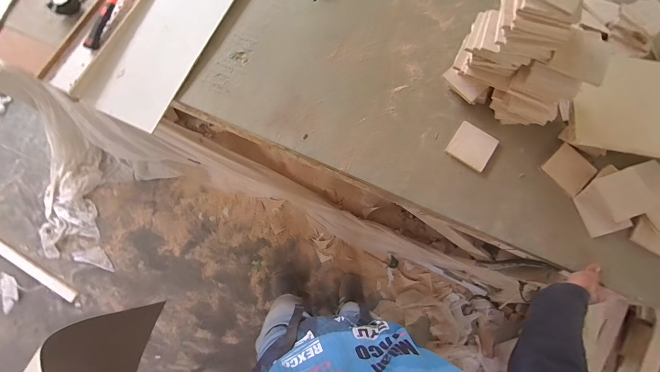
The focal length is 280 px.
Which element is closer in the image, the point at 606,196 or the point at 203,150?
the point at 606,196

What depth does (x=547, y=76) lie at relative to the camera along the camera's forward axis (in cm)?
56.9

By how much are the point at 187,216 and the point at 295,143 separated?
982 millimetres

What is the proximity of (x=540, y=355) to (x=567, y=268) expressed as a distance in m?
0.31

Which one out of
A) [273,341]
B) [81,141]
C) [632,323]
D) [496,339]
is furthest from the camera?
[81,141]

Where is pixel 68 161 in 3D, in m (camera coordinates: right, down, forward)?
(-1.304, -0.123, 1.397)

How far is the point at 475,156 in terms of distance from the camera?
2.295ft

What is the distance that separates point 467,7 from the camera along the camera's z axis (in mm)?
790

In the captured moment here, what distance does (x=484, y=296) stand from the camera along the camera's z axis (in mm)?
1261

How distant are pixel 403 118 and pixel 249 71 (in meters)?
0.42

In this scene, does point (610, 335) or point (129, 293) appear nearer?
point (610, 335)

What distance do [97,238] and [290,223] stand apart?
3.108 feet

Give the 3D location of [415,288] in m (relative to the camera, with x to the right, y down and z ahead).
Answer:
(0.404, 0.489, 1.333)

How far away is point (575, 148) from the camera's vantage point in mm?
681

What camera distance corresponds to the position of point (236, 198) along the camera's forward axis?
1.42m

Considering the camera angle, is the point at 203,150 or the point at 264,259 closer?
the point at 203,150

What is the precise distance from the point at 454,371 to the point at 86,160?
5.853 feet

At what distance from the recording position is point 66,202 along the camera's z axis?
139.1 centimetres

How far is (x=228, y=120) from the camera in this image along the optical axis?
28.50 inches

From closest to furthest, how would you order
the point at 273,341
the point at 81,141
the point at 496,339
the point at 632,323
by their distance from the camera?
the point at 273,341, the point at 632,323, the point at 496,339, the point at 81,141

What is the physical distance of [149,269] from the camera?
52.91 inches

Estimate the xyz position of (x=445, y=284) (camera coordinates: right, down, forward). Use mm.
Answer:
(545, 463, 1320)

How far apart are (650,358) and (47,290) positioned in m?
2.38
